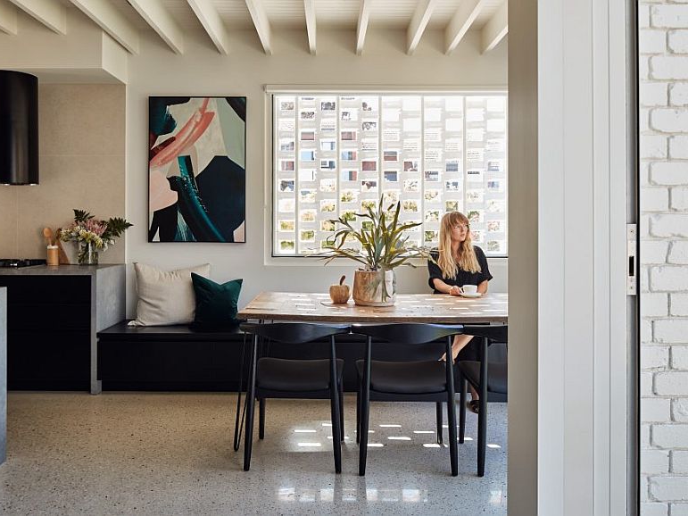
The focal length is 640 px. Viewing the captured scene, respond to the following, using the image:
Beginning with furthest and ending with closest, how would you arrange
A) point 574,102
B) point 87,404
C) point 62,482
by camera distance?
point 87,404
point 62,482
point 574,102

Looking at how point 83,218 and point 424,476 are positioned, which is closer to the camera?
point 424,476

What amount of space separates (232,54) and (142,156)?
4.01 ft

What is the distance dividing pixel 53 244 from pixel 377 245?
3326mm

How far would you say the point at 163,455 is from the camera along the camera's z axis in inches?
145

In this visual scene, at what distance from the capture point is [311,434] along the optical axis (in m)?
4.10

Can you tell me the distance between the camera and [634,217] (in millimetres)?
1581

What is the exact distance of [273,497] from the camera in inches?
121

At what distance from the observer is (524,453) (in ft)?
5.38

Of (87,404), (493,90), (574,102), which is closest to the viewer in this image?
(574,102)

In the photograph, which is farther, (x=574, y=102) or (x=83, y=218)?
(x=83, y=218)

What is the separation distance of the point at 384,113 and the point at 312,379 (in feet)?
10.3

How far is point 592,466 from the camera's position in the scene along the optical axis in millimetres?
1562

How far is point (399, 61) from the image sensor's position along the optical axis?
5.75 meters

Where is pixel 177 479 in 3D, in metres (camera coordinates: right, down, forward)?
(-0.86, 1.14, 3.31)

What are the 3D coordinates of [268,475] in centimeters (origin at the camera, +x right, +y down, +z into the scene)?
(-40, 114, 338)

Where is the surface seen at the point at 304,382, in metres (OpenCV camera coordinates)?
(-0.21, 0.66, 3.43)

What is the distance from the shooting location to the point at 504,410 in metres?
4.73

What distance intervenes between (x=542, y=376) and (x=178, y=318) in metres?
4.32

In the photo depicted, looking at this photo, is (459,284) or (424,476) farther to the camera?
(459,284)

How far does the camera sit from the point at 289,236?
5.88 m

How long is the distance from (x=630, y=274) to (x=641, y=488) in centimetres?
53

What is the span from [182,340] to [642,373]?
13.4 ft
